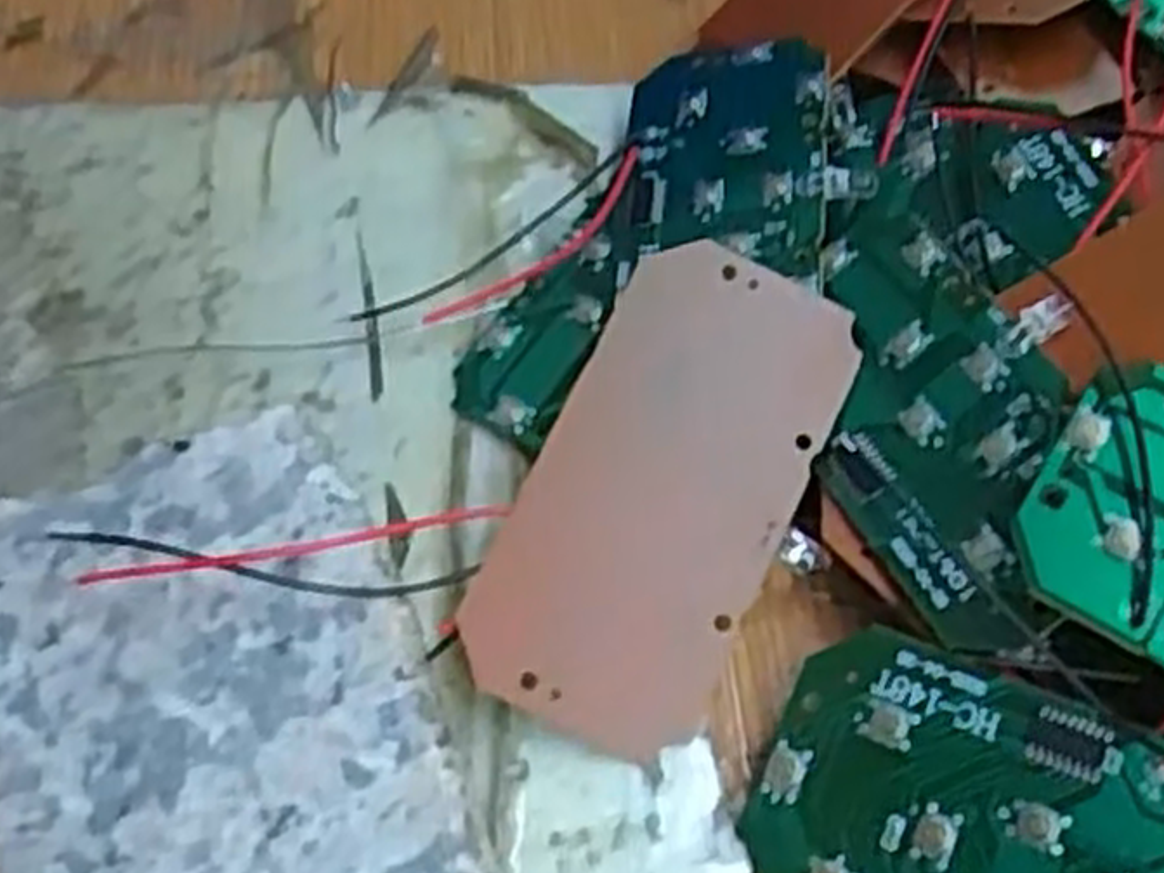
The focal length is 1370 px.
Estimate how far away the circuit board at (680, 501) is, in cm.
20.4
